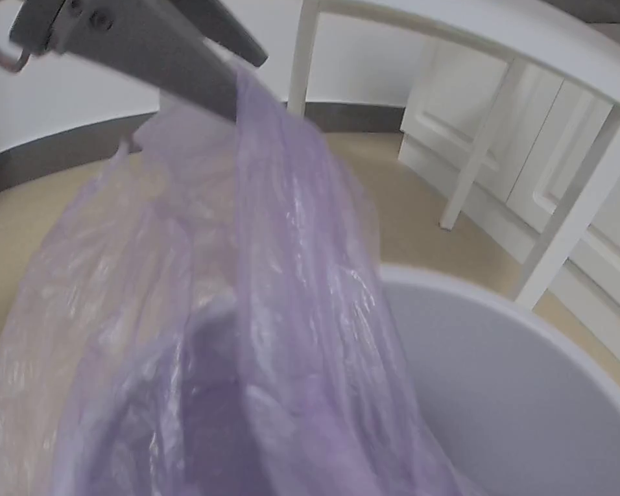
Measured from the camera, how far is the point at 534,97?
511 millimetres

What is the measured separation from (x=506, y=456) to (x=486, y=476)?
0.028 metres

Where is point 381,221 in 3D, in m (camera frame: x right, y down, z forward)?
(0.138, -0.055, 0.667)

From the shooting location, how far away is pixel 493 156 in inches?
24.42

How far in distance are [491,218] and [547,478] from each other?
62.2 centimetres

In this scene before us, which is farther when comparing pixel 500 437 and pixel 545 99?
pixel 545 99

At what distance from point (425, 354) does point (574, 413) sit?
8.5 centimetres

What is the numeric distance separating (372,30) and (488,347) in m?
1.038

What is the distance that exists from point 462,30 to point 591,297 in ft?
1.674

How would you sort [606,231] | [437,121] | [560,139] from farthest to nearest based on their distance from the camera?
1. [437,121]
2. [560,139]
3. [606,231]

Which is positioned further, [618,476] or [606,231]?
[606,231]

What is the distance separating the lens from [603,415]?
99 millimetres

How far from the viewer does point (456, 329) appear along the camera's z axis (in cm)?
15.3

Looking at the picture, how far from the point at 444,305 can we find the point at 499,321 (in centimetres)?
2.9

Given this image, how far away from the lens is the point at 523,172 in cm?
55.7

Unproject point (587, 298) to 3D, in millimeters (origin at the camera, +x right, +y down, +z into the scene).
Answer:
(476, 65, 451)

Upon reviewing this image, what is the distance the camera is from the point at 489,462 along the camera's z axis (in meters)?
0.158

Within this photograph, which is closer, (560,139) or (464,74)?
(560,139)

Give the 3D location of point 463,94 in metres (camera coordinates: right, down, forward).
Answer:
(0.302, -0.347, 0.671)

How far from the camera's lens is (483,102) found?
622 millimetres

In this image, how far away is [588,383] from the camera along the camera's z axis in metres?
0.108

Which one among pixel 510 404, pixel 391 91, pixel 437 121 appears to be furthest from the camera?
pixel 391 91

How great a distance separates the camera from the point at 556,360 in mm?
122
